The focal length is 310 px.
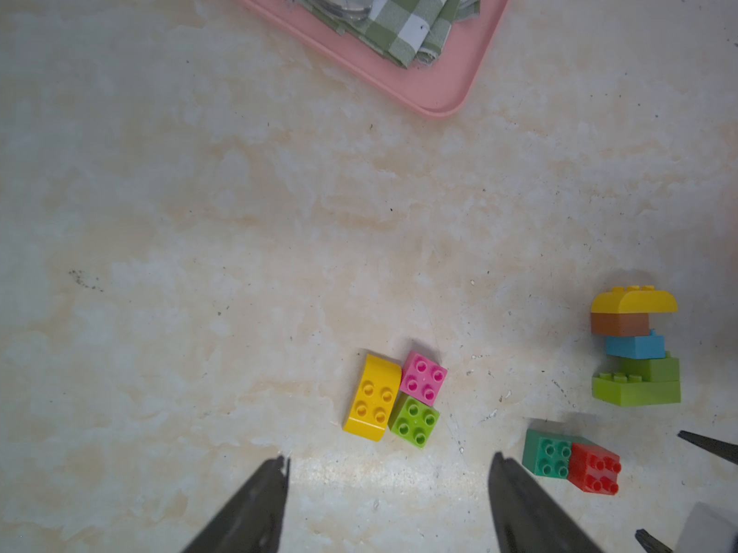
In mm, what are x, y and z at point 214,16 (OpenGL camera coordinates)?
(-124, 196, -267)

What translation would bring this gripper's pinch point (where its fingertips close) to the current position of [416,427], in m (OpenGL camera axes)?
(0.035, -0.061, -0.154)

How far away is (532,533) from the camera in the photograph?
63 millimetres

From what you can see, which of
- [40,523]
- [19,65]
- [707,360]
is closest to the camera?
[40,523]

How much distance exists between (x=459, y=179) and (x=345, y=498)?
279 mm

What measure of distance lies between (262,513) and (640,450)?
1.238ft

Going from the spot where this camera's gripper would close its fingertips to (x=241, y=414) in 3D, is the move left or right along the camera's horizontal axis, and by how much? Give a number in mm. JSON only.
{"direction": "left", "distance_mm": 107}

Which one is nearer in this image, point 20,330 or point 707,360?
point 20,330

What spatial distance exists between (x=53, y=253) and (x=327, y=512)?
284mm

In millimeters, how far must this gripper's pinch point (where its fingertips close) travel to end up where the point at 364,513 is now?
210

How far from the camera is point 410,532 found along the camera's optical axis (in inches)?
10.12

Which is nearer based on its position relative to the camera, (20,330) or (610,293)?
(20,330)

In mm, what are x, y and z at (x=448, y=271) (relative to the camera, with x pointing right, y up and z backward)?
(72, 3, -276)

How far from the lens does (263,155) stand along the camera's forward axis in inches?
10.40

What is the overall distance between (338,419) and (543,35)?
383mm

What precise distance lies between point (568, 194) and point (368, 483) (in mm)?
309

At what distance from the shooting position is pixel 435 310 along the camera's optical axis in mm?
272

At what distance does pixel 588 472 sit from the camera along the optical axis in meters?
0.24

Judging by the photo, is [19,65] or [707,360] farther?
[707,360]

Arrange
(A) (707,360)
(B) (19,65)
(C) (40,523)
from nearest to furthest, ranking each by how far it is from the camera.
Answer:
(C) (40,523) < (B) (19,65) < (A) (707,360)

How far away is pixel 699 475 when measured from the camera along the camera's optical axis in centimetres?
29.1

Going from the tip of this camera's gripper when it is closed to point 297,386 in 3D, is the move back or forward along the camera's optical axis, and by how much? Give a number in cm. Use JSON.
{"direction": "forward", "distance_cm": 16.3}

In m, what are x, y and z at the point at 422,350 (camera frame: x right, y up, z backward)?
(0.048, -0.062, -0.269)

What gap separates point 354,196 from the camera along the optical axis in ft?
0.89

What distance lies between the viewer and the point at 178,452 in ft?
0.79

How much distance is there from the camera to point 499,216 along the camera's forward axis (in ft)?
0.93

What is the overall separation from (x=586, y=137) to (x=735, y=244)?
199mm
